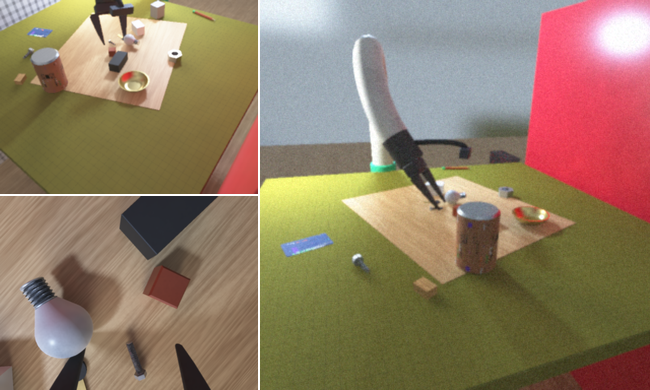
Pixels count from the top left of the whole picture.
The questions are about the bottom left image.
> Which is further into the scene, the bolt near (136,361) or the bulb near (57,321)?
The bolt is farther.
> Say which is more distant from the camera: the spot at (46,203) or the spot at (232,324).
the spot at (232,324)
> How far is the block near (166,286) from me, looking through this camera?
Approximately 11 centimetres.
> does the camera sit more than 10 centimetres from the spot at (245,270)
Yes
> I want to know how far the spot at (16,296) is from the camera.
Roughly 13 centimetres from the viewpoint.
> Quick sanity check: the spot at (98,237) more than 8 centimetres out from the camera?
Yes
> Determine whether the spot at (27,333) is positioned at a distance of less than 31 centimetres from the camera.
Yes
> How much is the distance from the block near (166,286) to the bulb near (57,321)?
Straight line: 7 centimetres.
